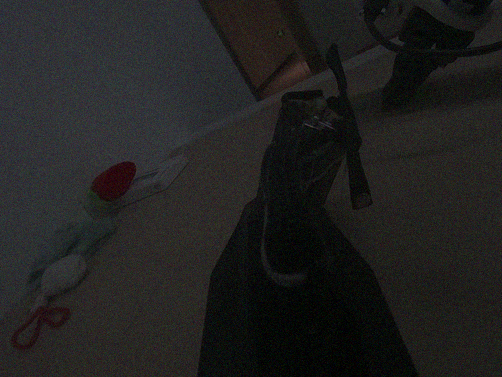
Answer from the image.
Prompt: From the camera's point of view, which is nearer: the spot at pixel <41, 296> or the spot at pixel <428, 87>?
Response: spot at pixel <428, 87>

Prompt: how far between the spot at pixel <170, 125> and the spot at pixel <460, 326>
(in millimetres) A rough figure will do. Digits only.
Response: 799

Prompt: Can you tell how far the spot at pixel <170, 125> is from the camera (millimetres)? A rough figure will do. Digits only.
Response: 830

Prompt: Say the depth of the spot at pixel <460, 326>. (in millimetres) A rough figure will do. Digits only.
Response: 129

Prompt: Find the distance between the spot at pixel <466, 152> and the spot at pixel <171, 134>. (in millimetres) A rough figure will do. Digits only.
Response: 723

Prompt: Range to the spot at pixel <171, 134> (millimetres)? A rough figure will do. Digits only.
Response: 828

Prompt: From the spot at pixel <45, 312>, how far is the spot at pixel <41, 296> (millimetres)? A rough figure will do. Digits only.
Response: 44

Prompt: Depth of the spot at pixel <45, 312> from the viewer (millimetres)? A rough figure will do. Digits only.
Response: 388

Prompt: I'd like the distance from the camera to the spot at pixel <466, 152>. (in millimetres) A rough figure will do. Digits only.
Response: 213

